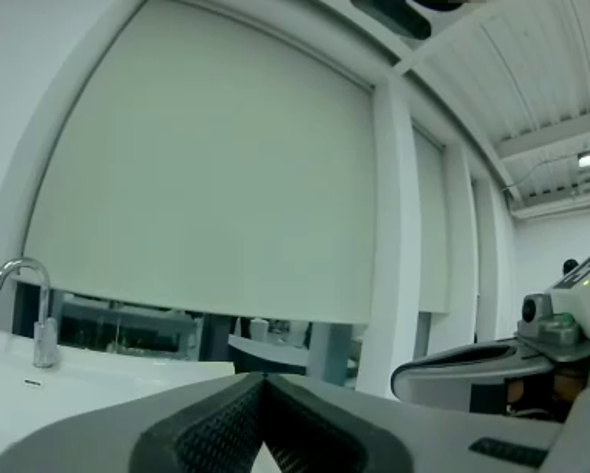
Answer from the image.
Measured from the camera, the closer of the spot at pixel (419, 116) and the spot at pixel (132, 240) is the spot at pixel (132, 240).
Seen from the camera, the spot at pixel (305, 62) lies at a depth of 123 centimetres.
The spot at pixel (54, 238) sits 51 centimetres from the camera.
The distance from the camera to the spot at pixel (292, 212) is 100 centimetres.
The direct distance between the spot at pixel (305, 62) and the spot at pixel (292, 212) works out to 95 centimetres.
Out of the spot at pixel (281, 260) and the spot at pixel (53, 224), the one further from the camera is the spot at pixel (281, 260).
